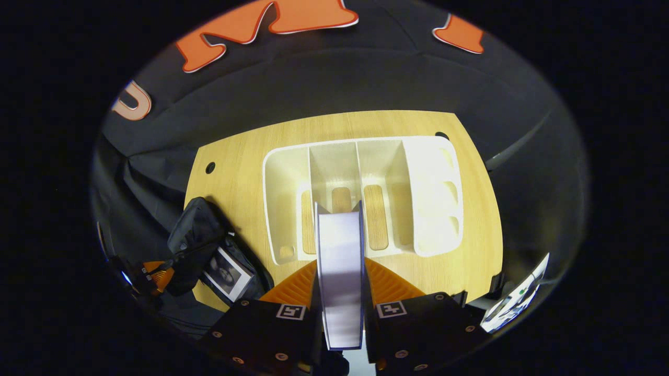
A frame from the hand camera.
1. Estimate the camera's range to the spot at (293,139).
51.1 centimetres
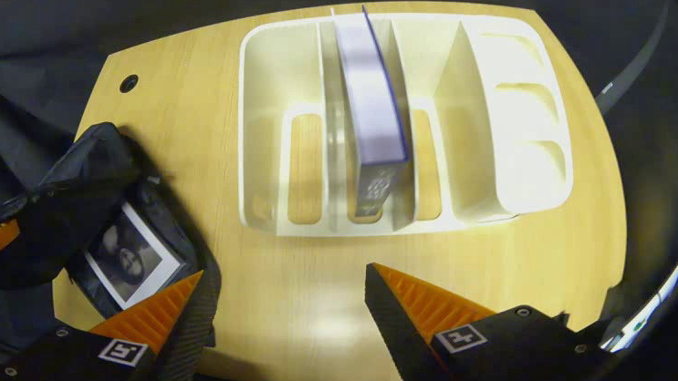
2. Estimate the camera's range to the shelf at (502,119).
25.0 centimetres
